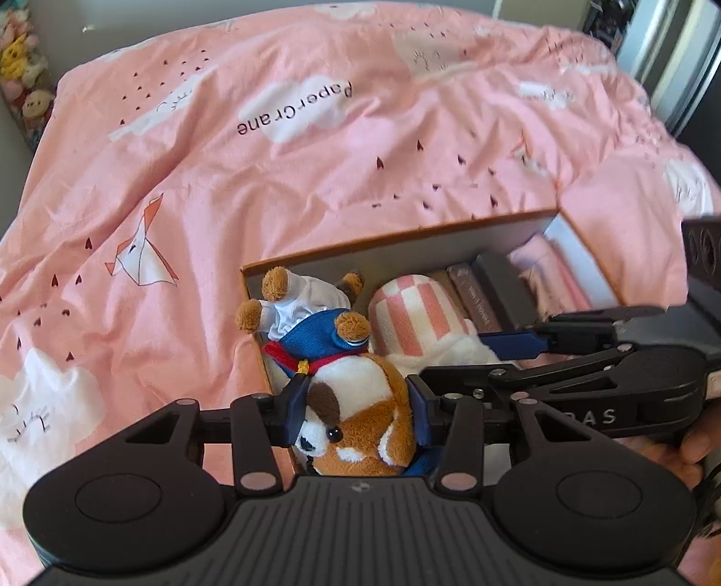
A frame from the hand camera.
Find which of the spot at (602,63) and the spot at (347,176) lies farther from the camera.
spot at (602,63)
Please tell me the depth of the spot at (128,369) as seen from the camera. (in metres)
0.257
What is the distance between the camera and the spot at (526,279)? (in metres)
0.291
